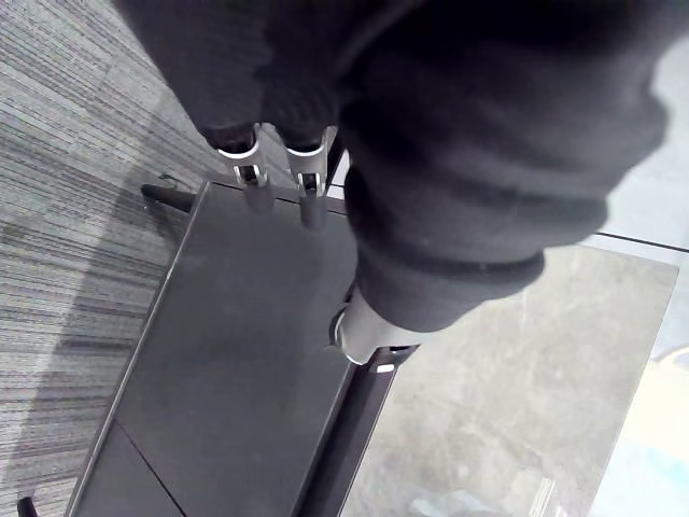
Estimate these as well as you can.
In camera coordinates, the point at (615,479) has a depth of 52.8 cm.
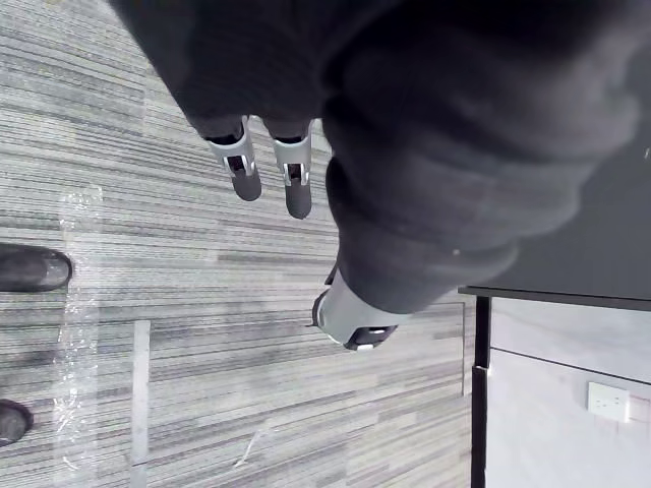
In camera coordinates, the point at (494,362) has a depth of 104.9 cm.
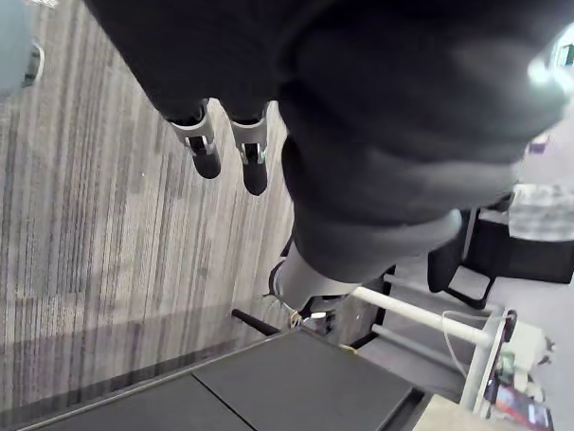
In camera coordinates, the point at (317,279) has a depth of 9.7 cm.
